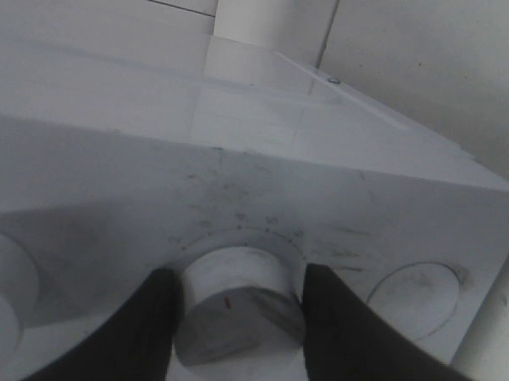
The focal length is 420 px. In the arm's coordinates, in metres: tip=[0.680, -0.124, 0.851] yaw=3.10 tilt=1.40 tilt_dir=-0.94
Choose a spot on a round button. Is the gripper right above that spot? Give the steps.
Round button: pixel (415, 293)
Spot straight below the gripper: (236, 297)
Gap right in the picture: about -0.008 m (measured in the arm's xy plane; from this camera angle, the point appears right of the landing spot)
Gap up in the picture: about 0.009 m
Picture right, in the arm's axes = (cos(yaw), sin(yaw)) = (cos(3.10), sin(3.10)) = (-0.999, 0.042)
Picture up, in the arm's axes = (-sin(yaw), cos(yaw)) = (-0.042, -0.999)
Move = gap right * picture right + gap up * picture up = -0.008 * (-0.999, 0.042) + 0.009 * (-0.042, -0.999) = (0.008, -0.009) m
Target = tip + move = (0.680, -0.124) + (0.008, -0.009) = (0.688, -0.133) m
Distance to move = sqrt(0.008^2 + (-0.009)^2) = 0.012 m
Lined up (within 0.02 m)? 0.012 < 0.02, so yes
